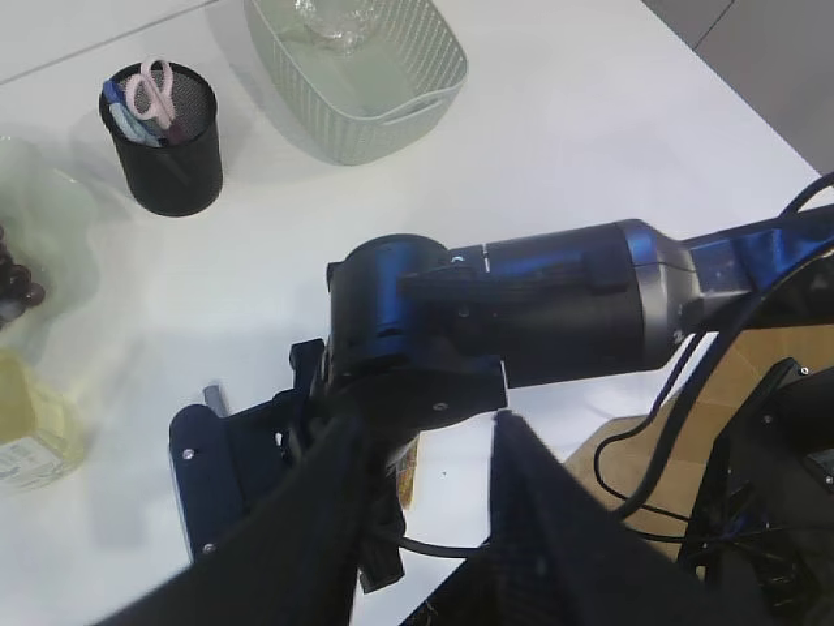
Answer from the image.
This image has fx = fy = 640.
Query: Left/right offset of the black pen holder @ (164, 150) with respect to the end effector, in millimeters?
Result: left: 193
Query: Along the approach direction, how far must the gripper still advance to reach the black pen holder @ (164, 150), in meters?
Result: 0.383
